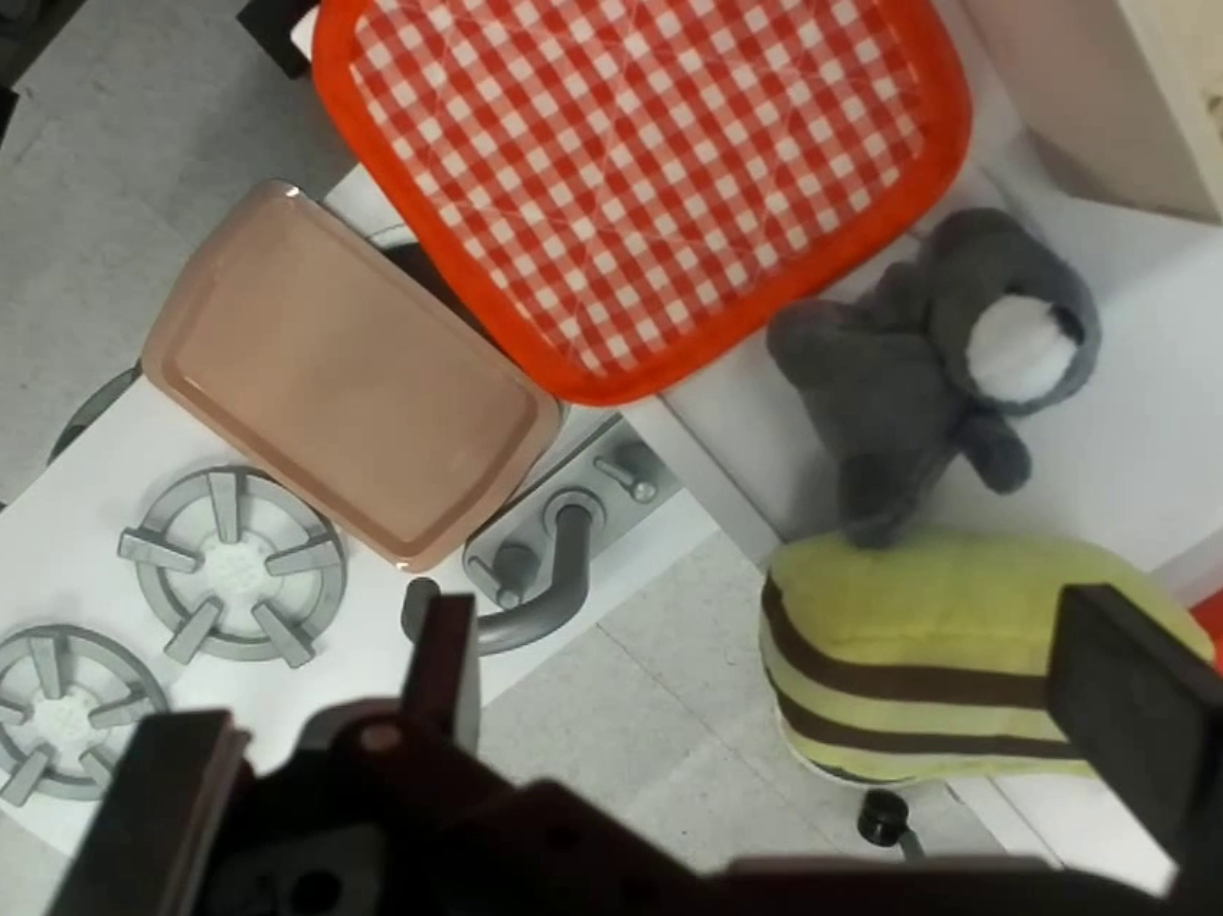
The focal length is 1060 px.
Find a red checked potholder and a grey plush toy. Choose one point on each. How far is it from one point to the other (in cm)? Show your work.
Red checked potholder: pixel (638, 173), depth ~ 21.3 cm
Grey plush toy: pixel (882, 388), depth ~ 20.4 cm
Difference in the image plane ~ 6.4 cm
Depth difference = 21.3 - 20.4 = 0.9 cm
Total distance = sqrt(difference in the image plane**2 + depth difference**2) = sqrt(6.4**2 + 0.9**2) = 6.5 cm
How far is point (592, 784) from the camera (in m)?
1.256
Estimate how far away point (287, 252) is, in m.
0.596
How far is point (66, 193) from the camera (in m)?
1.032
